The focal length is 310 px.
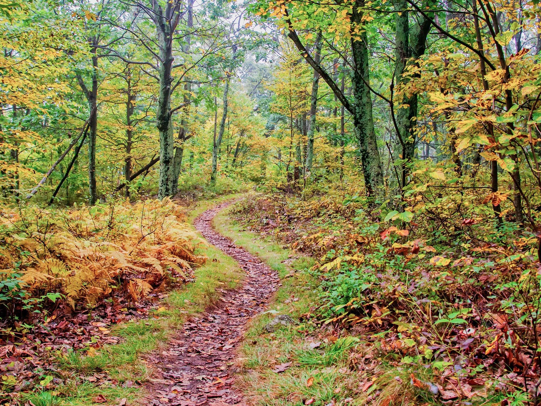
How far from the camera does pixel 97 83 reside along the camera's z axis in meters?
15.4

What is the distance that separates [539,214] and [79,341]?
7.03 meters

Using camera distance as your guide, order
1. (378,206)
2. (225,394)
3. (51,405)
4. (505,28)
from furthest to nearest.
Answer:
(505,28)
(378,206)
(225,394)
(51,405)

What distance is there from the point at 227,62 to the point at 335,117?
8552 millimetres

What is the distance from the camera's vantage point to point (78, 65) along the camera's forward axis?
1136 cm

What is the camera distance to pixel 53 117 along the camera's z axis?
474 inches

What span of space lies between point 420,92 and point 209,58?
31.9ft

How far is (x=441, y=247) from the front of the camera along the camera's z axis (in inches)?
191

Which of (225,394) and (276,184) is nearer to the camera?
(225,394)

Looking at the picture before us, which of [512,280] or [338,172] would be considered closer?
[512,280]

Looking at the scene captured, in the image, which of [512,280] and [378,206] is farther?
[378,206]

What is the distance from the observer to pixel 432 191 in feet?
19.3

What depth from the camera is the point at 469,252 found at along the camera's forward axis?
4557 mm

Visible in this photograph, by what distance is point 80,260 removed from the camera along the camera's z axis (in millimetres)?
5571

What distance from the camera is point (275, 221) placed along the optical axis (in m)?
12.8

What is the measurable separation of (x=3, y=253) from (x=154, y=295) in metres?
2.42

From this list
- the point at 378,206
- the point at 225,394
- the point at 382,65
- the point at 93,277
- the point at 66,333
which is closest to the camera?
the point at 225,394

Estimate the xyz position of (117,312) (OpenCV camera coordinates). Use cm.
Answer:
(-253, 181, 522)

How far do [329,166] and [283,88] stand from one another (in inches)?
206

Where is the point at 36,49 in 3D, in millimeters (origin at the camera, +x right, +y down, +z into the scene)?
(-6865, -4526, 9327)

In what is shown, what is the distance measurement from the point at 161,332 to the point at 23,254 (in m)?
2.46

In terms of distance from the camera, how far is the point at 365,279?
4.37m

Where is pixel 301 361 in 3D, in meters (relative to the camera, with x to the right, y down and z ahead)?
(0.37, 1.91, 3.71)
